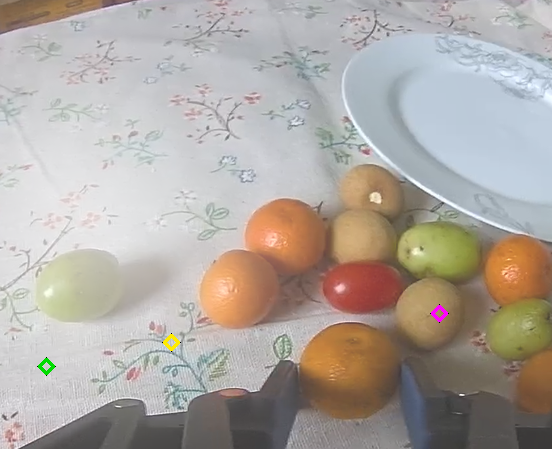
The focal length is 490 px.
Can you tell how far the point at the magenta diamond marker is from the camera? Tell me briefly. 16.7 centimetres or so.
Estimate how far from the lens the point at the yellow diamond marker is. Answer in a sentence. The point at the yellow diamond marker sits about 17.5 centimetres away.
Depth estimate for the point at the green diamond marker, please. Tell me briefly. Roughly 16.5 centimetres.
